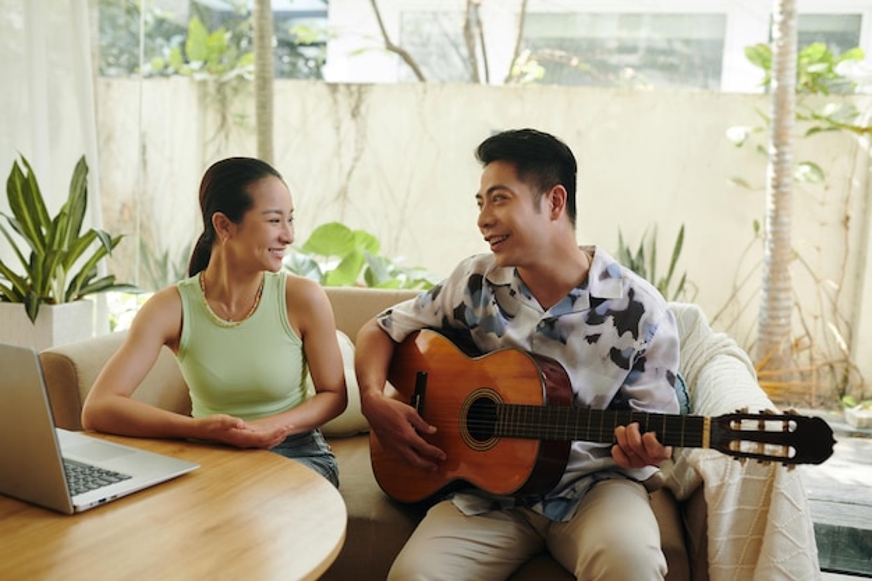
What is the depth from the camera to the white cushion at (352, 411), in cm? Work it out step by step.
Edge pixels: (336, 331), (354, 435)
True size across the view ≈ 31.4 cm
Size in the image = √((354 − 336)² + (435 − 331)²) = 106 px
Focal length ≈ 920 px
Distance = focal length × true size ÷ size in the image = 920 × 31.4 ÷ 106 = 272.5 cm
